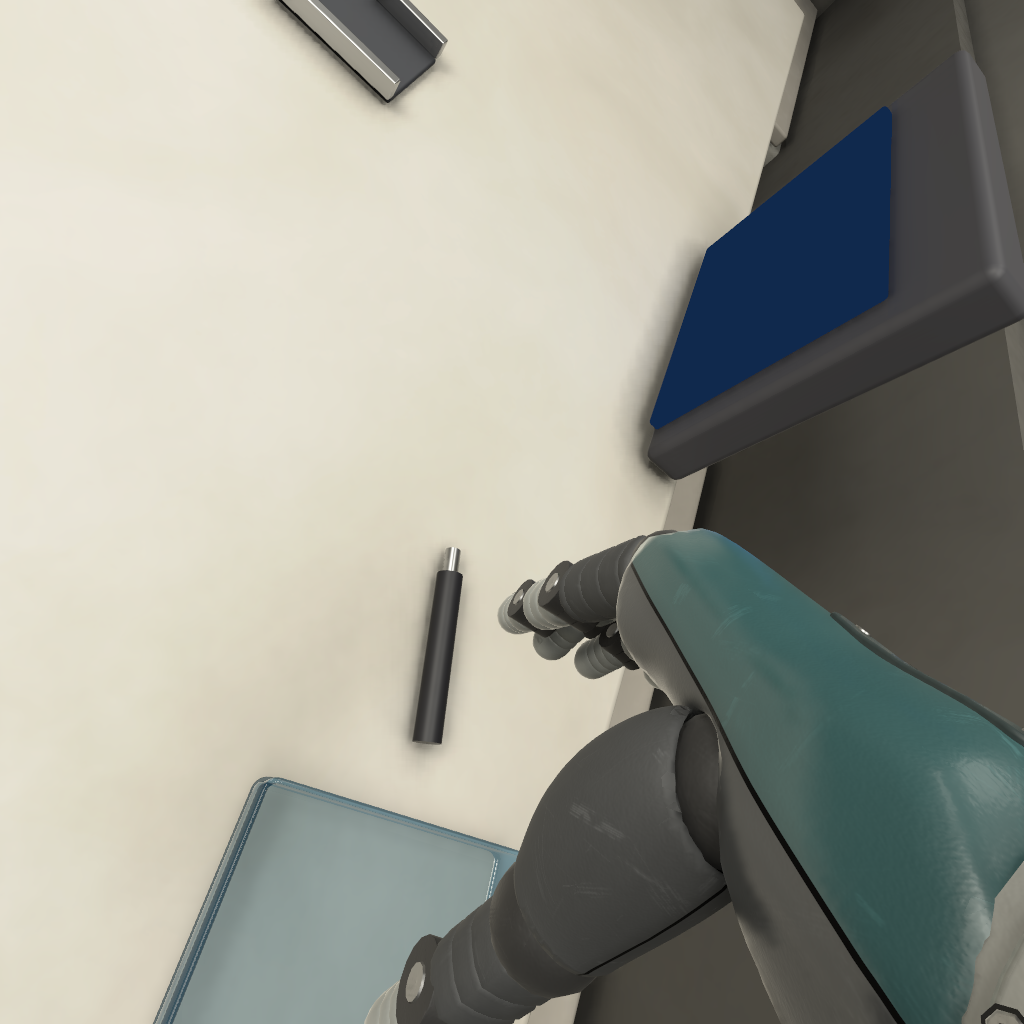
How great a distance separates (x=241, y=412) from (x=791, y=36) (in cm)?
168.9

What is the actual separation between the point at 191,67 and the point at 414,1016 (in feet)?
2.086

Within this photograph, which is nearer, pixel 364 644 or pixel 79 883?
pixel 79 883

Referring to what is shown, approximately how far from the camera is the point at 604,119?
0.843 metres

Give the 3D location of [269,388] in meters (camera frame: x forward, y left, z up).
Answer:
(0.448, 0.174, 0.089)

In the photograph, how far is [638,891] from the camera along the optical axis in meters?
0.090

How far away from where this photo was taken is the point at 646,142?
88.9 centimetres

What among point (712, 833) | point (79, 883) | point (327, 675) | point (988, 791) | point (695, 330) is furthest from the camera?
point (695, 330)

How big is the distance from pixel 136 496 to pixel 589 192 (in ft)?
2.075

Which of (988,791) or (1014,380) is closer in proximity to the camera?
(988,791)

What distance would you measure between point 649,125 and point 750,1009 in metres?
1.098

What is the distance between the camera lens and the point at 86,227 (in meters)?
0.412

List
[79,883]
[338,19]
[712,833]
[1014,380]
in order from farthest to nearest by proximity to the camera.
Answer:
[1014,380]
[338,19]
[79,883]
[712,833]

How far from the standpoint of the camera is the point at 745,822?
76 millimetres

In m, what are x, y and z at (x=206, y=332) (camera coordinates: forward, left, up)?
(0.435, 0.213, 0.125)

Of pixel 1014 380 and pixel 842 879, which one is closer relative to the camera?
pixel 842 879

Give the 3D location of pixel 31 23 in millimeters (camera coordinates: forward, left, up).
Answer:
(436, 336, 342)

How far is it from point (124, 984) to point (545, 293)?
622mm

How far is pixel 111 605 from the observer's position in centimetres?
35.3

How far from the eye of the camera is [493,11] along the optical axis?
0.774 metres

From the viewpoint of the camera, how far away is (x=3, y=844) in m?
0.298

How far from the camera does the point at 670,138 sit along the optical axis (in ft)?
3.069

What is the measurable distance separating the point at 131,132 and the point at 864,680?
1.881ft
